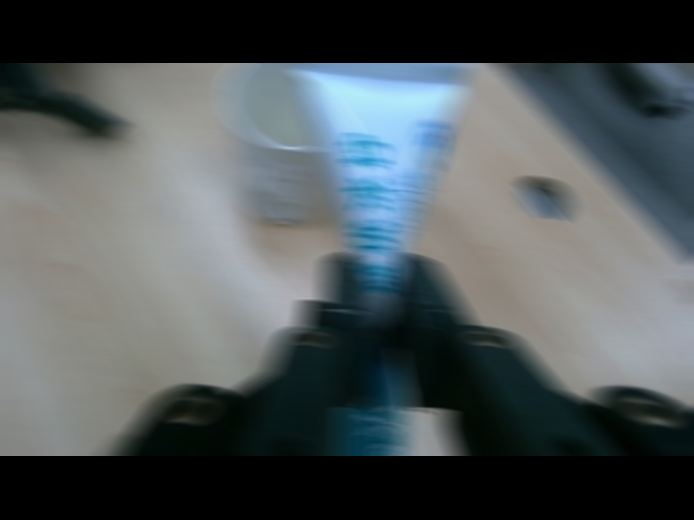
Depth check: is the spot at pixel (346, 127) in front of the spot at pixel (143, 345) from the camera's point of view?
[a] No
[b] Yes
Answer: b
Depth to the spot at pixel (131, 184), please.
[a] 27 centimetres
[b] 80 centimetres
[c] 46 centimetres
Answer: a
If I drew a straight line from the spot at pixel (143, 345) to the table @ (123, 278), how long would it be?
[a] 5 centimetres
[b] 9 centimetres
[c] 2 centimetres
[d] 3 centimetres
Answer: a
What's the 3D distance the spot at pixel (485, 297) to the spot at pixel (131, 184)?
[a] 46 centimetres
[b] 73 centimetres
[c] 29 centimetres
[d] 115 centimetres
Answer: c
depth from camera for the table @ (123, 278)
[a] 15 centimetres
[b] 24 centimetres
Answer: b
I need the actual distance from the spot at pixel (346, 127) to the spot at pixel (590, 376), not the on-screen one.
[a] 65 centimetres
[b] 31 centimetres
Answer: b
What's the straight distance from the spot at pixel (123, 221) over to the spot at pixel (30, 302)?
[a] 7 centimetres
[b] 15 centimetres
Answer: a
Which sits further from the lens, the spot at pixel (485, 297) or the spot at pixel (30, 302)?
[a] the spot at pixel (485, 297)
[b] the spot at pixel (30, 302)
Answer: a
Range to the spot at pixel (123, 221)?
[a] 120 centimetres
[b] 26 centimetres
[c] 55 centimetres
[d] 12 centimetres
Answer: b
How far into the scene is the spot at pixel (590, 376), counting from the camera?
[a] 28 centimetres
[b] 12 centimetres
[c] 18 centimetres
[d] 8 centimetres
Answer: a
